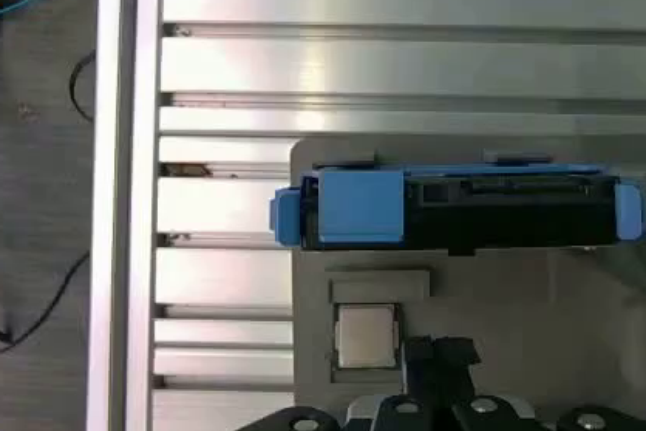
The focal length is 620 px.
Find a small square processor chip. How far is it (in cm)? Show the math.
Position in the image: (365, 335)
Edge pixels: (334, 336), (401, 336)
Span in pixels = 401 - 334 = 67 px
Real span ≈ 3.6 cm
Depth = focal length · real span / span in pixels = 620 · 3.6 / 67 = 33.3 cm
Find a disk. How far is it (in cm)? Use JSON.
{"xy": [453, 212], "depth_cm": 19.2}
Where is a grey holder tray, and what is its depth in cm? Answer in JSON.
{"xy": [552, 308], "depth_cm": 33.7}
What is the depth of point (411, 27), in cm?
35.2
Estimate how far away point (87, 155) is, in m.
1.179
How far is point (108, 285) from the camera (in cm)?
34.4
